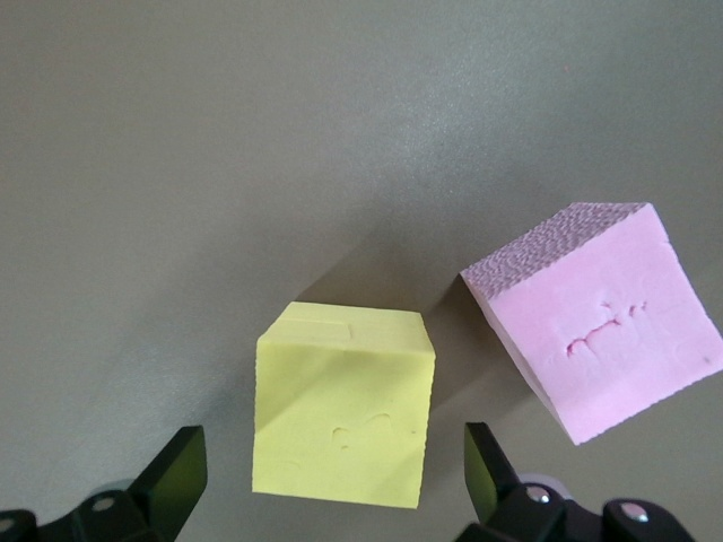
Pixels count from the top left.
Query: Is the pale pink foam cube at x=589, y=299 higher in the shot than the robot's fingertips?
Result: yes
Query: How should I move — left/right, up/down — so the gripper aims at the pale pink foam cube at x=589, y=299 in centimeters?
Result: right by 8.5 cm, up by 5.3 cm
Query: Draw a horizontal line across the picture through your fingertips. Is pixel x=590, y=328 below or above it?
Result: above
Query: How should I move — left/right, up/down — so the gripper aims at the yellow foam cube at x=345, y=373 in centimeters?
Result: right by 0.4 cm, up by 2.6 cm
